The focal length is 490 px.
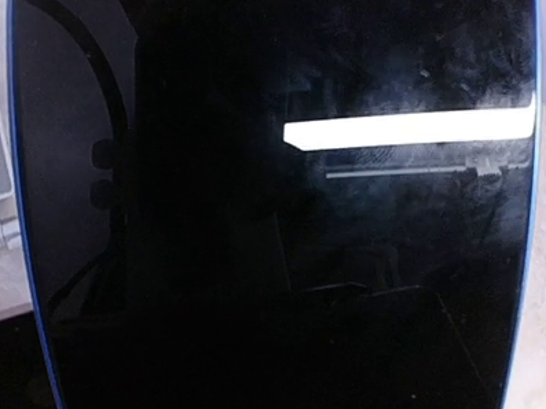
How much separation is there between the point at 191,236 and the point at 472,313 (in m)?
0.04

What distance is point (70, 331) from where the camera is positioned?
0.06m

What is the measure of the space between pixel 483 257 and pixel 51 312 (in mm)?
63

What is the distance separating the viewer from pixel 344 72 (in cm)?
6.1

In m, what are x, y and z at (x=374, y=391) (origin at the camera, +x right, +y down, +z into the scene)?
(0.015, 0.028, 0.069)

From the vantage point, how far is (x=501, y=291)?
6.8cm

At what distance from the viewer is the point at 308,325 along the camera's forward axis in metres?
0.07

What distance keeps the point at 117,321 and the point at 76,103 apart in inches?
1.18

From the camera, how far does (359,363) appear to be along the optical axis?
2.66 inches

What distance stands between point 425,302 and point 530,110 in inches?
1.27

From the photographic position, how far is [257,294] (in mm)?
65

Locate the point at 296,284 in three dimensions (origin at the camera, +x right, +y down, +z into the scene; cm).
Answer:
(0.3, 1.1, 6.5)

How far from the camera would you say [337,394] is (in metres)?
0.07

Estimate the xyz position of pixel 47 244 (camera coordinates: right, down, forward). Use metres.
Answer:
(-0.031, 0.006, 0.061)

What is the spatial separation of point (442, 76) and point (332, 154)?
0.062ft

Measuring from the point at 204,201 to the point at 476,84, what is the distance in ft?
0.13

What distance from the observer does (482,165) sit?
6.5cm

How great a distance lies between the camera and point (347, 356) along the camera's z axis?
67 mm
